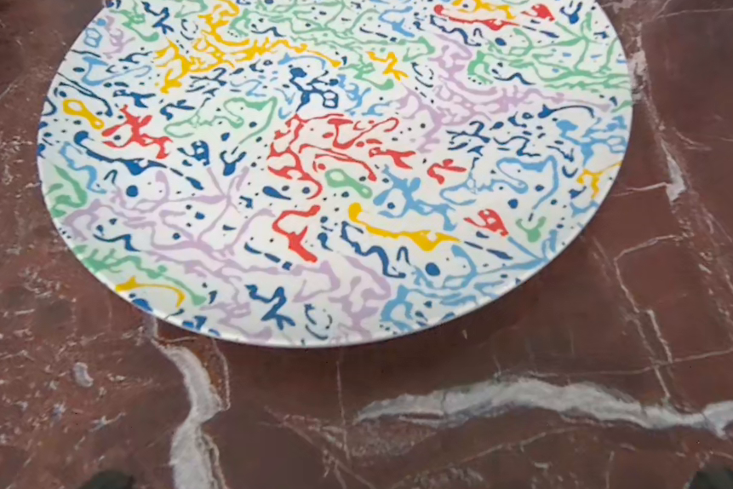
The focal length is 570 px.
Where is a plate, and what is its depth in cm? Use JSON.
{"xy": [335, 119], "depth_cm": 25.7}
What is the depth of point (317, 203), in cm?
23.0
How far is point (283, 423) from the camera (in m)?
0.185
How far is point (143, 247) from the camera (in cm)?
21.1
